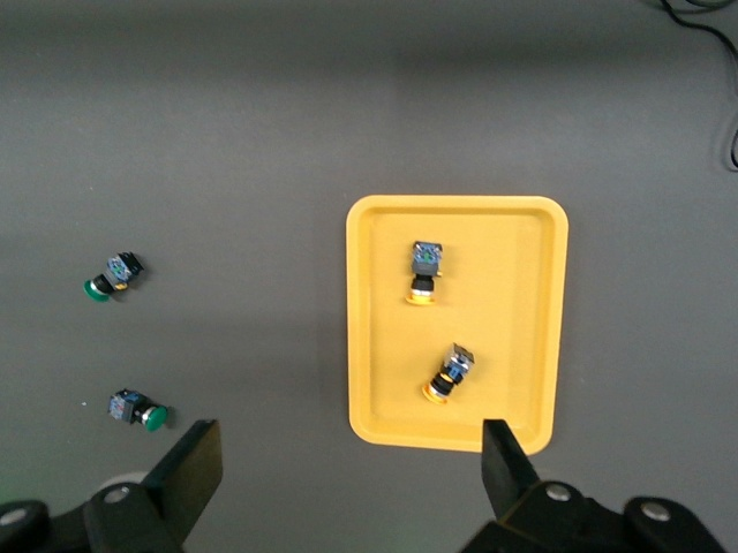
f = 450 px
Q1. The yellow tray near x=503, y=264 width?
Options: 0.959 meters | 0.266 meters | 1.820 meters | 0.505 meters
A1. 0.266 meters

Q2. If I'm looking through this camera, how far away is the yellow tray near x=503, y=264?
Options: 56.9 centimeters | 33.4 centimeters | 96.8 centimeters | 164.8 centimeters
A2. 56.9 centimeters

